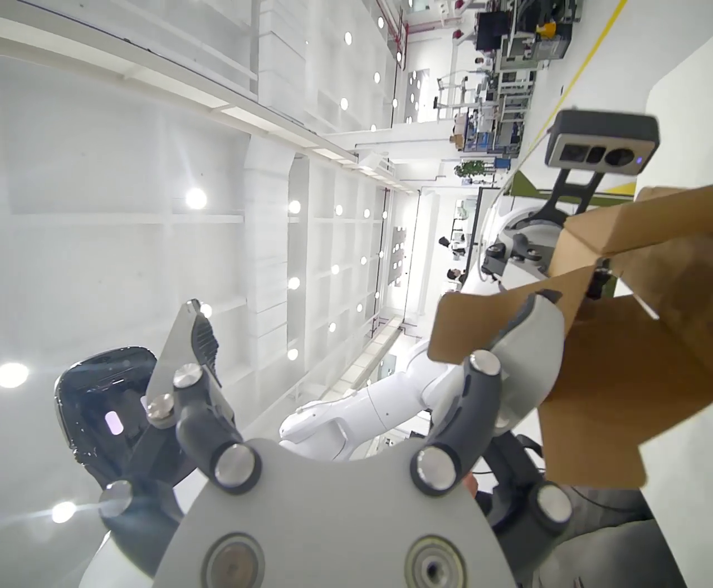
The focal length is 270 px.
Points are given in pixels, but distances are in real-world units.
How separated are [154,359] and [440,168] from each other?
6.08 meters

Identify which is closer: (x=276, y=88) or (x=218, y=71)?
(x=218, y=71)

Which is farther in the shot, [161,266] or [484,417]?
[161,266]

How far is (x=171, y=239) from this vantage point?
321.6cm

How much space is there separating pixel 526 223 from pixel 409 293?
20.813 feet

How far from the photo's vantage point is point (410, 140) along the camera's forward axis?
4673mm

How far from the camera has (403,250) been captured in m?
6.62

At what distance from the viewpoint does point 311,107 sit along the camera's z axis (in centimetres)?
448.8

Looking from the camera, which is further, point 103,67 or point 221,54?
point 221,54

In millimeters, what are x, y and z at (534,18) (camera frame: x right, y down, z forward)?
(1810, -2527, 2303)

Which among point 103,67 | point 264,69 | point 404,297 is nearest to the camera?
point 103,67

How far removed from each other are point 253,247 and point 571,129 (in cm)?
420.6

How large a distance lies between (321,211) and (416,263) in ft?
8.57

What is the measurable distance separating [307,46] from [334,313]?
4851 millimetres

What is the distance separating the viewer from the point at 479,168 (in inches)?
173.41

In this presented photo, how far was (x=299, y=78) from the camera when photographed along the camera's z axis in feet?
13.88

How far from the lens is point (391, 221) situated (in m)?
6.68

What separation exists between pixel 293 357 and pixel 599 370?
17.221ft

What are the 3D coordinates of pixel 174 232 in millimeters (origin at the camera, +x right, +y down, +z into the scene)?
(-2153, -573, 3228)

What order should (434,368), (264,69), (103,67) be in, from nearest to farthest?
(434,368) → (103,67) → (264,69)

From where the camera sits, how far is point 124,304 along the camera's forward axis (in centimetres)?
287.2

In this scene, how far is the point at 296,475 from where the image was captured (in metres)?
0.06

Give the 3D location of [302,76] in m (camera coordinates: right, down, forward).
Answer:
(-0.752, -3.330, 4.252)
